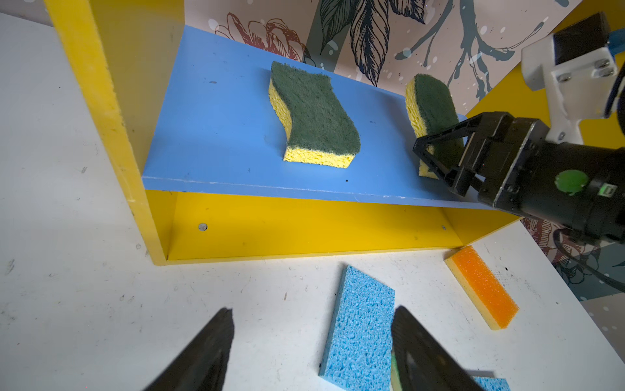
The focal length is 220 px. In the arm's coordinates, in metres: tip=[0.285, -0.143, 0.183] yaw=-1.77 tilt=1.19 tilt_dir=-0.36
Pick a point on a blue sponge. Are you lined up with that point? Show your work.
Blue sponge: at (356, 354)
Where the gripper would land if it went straight down: (245, 357)
Offset right in the image: about 0.119 m
Offset up in the image: about 0.004 m
Image right, in the arm's axes = (cos(yaw), sin(yaw)) = (cos(-1.77), sin(-1.77)) = (-0.198, -0.980)
Image up, in the arm's axes = (-sin(yaw), cos(yaw)) = (0.980, -0.198)
Move = offset right * image right + offset up * image up = 0.119 * (-0.198, -0.980) + 0.004 * (0.980, -0.198) = (-0.020, -0.117) m
Goal = tip + move = (0.285, -0.143) + (-0.020, -0.117) = (0.265, -0.260) m
Length of the move = sqrt((-0.020)^2 + (-0.117)^2) = 0.119 m
Lined up (within 0.02 m)? 0.119 >= 0.02, so no
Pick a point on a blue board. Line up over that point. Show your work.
Blue board: at (218, 148)
Where the gripper would land if it went straight down: (245, 357)
Offset right in the image: about -0.061 m
Offset up in the image: about 0.107 m
Image right, in the arm's axes = (cos(yaw), sin(yaw)) = (cos(-1.77), sin(-1.77)) = (-0.198, -0.980)
Image up, in the arm's axes = (-sin(yaw), cos(yaw)) = (0.980, -0.198)
Move = offset right * image right + offset up * image up = -0.061 * (-0.198, -0.980) + 0.107 * (0.980, -0.198) = (0.117, 0.039) m
Goal = tip + move = (0.285, -0.143) + (0.117, 0.039) = (0.402, -0.104) m
Length of the move = sqrt(0.117^2 + 0.039^2) = 0.123 m
Lined up already (within 0.02 m)? 0.123 >= 0.02, so no
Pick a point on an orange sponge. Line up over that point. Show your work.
Orange sponge: at (498, 308)
Where the gripper would land if it went straight down: (245, 357)
Offset right in the image: about 0.388 m
Offset up in the image: about 0.066 m
Image right, in the arm's axes = (cos(yaw), sin(yaw)) = (cos(-1.77), sin(-1.77)) = (-0.198, -0.980)
Image up, in the arm's axes = (-sin(yaw), cos(yaw)) = (0.980, -0.198)
Move = offset right * image right + offset up * image up = 0.388 * (-0.198, -0.980) + 0.066 * (0.980, -0.198) = (-0.012, -0.393) m
Goal = tip + move = (0.285, -0.143) + (-0.012, -0.393) = (0.273, -0.536) m
Length of the move = sqrt((-0.012)^2 + (-0.393)^2) = 0.393 m
Lined up already (within 0.02 m)? 0.393 >= 0.02, so no
